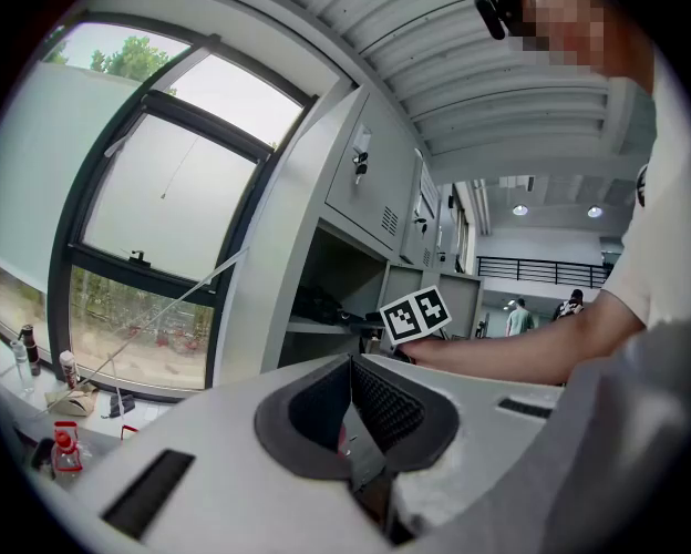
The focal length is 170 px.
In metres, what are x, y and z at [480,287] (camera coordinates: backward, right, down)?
(-0.344, 0.330, 0.027)

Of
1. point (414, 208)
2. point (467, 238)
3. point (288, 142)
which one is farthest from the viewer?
point (467, 238)

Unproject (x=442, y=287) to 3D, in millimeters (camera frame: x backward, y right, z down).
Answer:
(-391, 247, 28)

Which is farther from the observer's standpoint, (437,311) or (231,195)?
(231,195)

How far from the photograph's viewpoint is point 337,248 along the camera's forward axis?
2.184 feet

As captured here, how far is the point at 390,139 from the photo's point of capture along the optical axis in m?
0.412

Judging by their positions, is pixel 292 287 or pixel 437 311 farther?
pixel 292 287

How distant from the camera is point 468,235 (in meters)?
4.944

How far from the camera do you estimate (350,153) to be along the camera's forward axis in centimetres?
32.1

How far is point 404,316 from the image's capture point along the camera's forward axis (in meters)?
0.238

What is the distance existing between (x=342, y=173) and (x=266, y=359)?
380 mm

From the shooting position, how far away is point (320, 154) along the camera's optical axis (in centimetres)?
31.5

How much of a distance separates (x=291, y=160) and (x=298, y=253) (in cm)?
48.8

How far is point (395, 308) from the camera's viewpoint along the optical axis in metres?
0.250

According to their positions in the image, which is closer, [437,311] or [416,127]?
[437,311]

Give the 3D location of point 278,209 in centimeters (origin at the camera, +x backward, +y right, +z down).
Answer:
(-40.7, -17.8, -17.7)

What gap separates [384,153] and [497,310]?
20.348 ft

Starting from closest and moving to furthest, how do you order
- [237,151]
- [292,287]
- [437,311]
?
[437,311] → [292,287] → [237,151]

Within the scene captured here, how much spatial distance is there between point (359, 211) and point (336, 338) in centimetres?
40.2

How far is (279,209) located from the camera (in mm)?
398

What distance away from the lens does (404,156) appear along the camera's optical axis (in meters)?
0.473

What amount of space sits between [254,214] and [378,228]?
2.329 ft

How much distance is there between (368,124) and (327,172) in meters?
0.229
